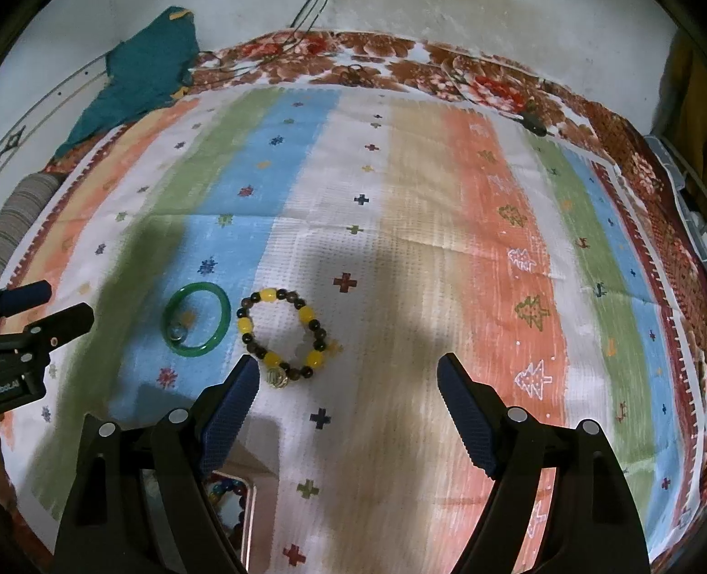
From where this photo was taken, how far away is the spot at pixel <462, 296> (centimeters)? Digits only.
24.3
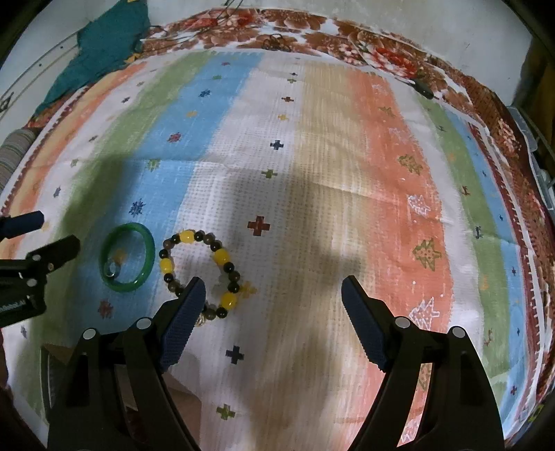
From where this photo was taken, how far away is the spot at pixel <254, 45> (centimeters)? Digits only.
41.7
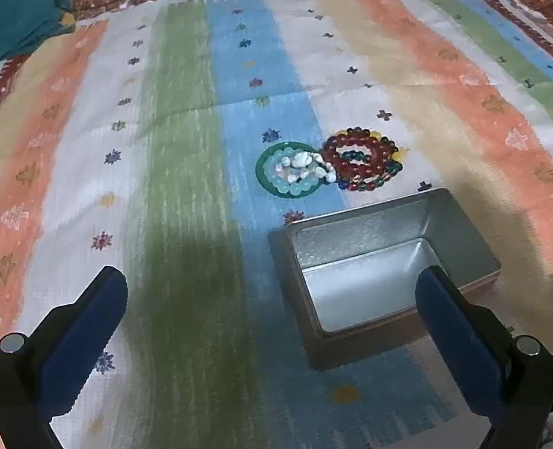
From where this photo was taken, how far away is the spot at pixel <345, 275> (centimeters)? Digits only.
29.4
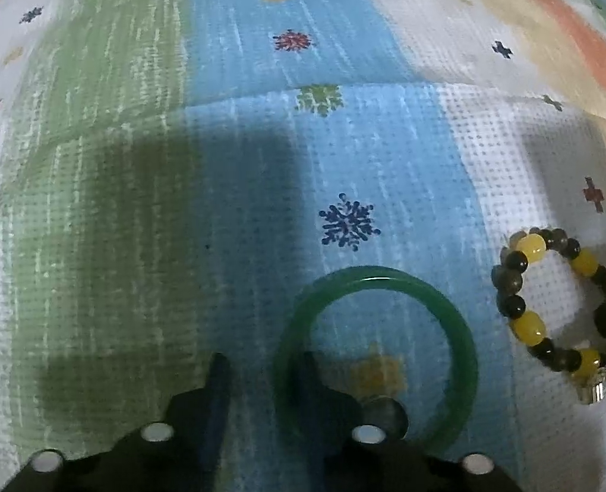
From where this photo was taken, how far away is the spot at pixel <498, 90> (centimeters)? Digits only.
17.1
